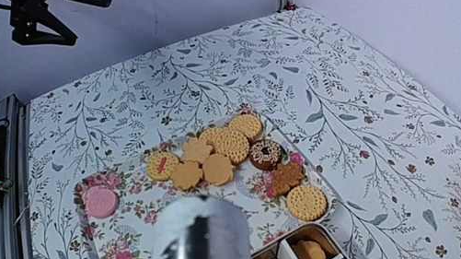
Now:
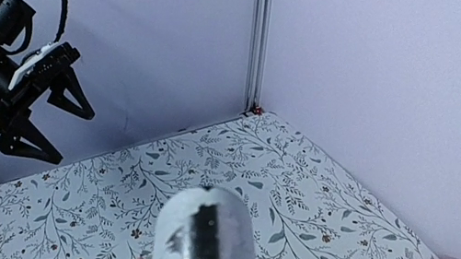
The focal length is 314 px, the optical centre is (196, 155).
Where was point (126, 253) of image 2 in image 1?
[155, 139]
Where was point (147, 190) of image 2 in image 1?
[178, 81]
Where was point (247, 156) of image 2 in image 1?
[282, 45]
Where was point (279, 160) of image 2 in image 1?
[315, 48]
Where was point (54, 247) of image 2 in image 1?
[84, 143]
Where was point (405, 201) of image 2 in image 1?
[452, 86]
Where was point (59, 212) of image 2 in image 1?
[89, 112]
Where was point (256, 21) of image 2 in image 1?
out of view
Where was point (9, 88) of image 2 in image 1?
out of view
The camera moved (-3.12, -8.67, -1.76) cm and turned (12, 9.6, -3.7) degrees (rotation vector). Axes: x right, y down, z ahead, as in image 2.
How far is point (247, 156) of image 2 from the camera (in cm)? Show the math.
In image 1: (282, 45)
Lens distortion: too large to triangulate
Depth ≈ 67.1 cm
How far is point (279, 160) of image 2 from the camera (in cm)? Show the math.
In image 1: (315, 48)
Lens distortion: too large to triangulate
Depth ≈ 65.8 cm
